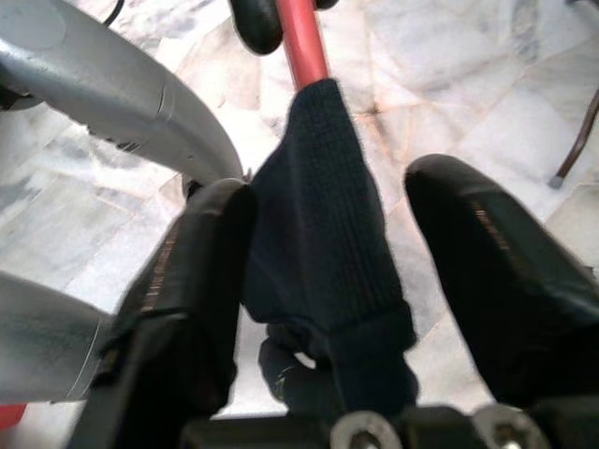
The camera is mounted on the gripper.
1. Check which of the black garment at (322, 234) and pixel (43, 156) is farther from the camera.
pixel (43, 156)
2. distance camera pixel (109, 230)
892 mm
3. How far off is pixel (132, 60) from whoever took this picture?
311 mm
